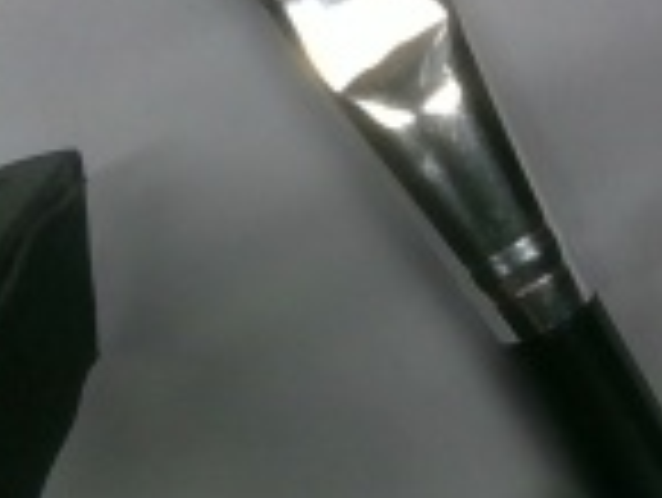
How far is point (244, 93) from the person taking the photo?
11.3cm

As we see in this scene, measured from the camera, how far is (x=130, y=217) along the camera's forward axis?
11.4 cm

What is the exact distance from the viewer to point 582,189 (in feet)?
0.384

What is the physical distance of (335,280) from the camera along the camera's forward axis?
0.382ft

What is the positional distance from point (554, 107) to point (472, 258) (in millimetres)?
21

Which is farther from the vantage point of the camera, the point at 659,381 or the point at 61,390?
the point at 659,381

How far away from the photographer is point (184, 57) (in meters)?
0.112

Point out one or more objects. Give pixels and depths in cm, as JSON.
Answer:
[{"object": "makeup brush", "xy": [422, 89], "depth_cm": 11.3}]

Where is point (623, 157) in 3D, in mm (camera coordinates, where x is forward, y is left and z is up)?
(117, -34, 11)

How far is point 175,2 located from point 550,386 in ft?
0.202

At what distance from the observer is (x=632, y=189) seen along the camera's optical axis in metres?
0.117

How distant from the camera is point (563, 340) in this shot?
114 millimetres

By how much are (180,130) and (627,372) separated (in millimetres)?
59

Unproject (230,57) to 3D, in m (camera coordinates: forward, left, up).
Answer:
(0.112, 0.012, 0.022)

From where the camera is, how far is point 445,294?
0.385 feet

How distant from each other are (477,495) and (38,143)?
0.215 feet

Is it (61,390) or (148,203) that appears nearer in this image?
(61,390)

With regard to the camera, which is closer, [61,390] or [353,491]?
[61,390]
